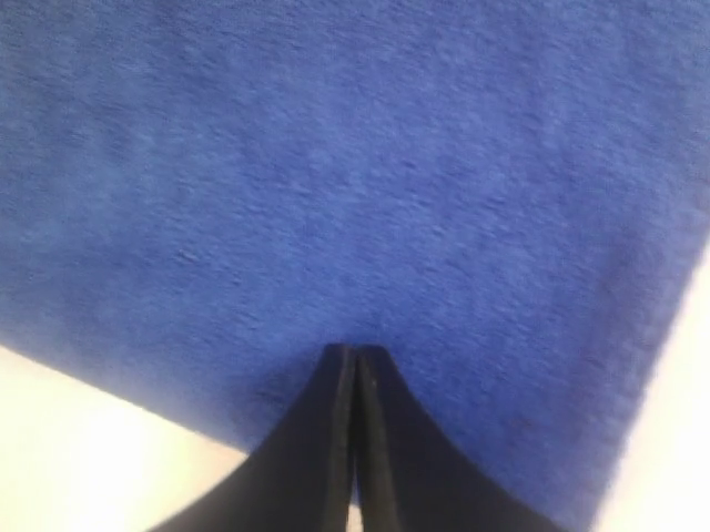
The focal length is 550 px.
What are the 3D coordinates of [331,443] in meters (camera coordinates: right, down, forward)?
(-0.003, 0.029, 0.078)

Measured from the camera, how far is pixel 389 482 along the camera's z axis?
0.069 metres

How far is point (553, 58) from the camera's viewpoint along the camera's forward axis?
0.111 m

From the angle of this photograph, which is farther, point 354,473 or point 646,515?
point 646,515

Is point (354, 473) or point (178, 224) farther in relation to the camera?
point (178, 224)

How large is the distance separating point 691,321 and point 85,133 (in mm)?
148

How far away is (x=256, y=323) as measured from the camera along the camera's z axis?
132 millimetres

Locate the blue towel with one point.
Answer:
[366,166]

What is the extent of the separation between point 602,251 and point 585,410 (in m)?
0.035

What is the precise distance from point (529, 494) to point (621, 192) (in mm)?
69

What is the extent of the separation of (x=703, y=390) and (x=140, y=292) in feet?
0.438

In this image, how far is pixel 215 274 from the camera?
5.25 inches

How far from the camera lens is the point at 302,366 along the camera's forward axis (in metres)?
0.131

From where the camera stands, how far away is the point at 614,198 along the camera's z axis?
112 mm

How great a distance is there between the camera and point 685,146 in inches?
4.26

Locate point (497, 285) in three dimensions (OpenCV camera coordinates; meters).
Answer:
(0.031, 0.009, 0.118)

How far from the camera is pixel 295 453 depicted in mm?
75
